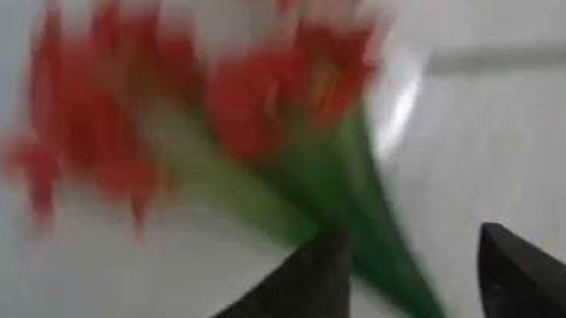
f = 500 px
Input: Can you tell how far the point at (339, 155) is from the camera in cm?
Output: 20.0 cm, roughly.
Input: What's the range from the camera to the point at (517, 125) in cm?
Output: I'd estimate 20.3 cm.
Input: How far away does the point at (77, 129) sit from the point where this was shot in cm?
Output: 19.5 cm.
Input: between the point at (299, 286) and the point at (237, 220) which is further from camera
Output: the point at (237, 220)
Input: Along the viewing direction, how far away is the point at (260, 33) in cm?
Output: The point at (260, 33) sits about 19.5 cm away.
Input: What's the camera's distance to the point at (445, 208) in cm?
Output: 20.4 cm from the camera.
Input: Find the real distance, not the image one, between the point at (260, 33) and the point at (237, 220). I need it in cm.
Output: Estimated: 7.3 cm.
